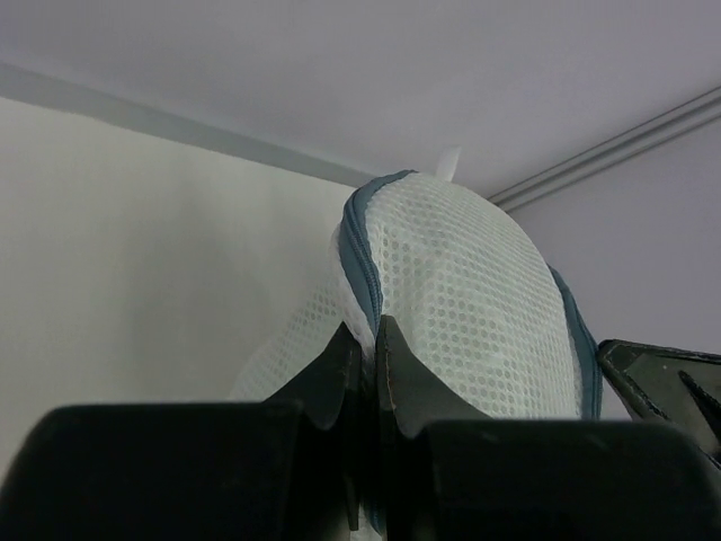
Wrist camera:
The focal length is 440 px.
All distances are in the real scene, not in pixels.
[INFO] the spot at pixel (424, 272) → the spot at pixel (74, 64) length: 24.5 cm.
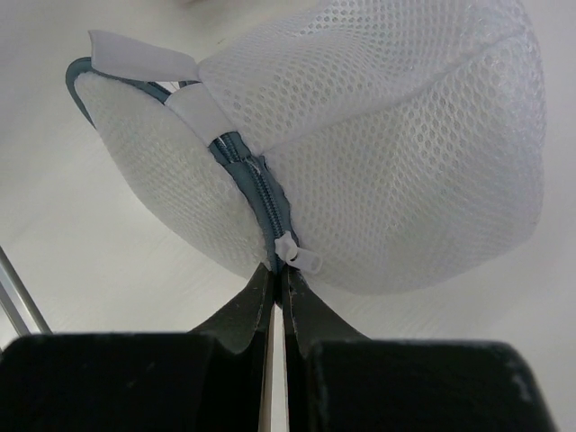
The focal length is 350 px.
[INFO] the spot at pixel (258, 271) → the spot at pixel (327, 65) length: 8.2 cm.
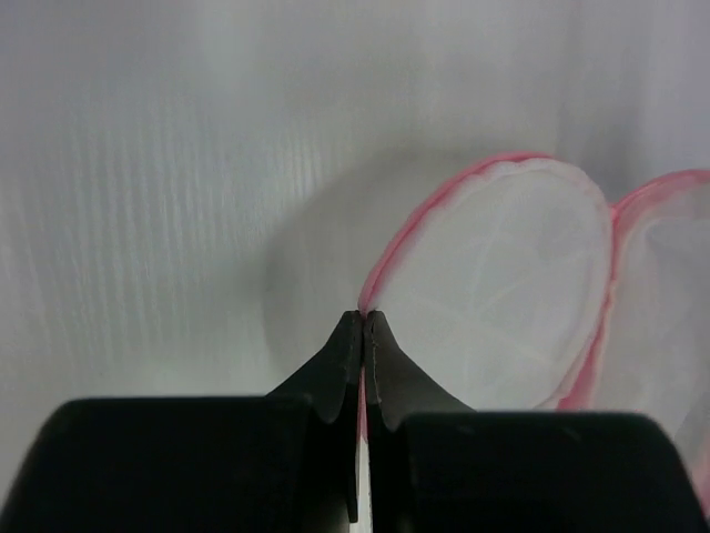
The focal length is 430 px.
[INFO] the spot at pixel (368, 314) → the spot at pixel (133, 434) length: 10.8 cm.
